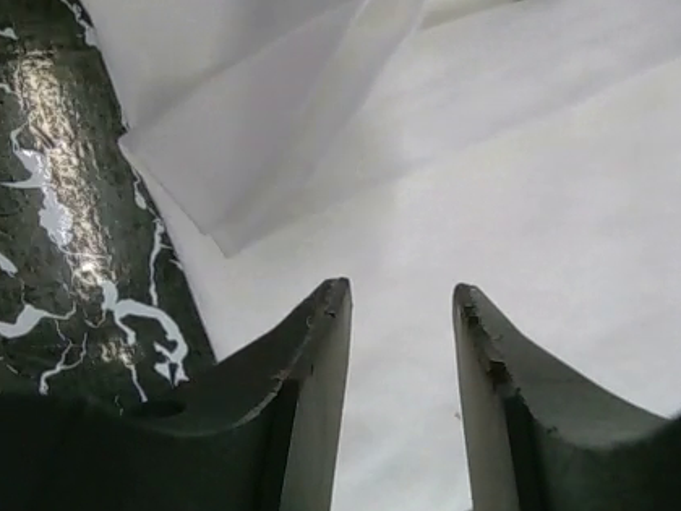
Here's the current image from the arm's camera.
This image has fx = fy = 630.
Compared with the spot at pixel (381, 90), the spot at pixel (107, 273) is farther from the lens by 4.6 cm.
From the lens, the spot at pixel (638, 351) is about 21.5 cm away.
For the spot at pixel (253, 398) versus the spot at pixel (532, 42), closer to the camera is the spot at pixel (253, 398).
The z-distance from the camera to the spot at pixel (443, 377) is 20.9 cm.
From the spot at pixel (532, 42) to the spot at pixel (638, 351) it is 12.0 cm.
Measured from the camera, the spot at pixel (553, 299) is 20.2 cm away.
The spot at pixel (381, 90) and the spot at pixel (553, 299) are 9.7 cm apart.
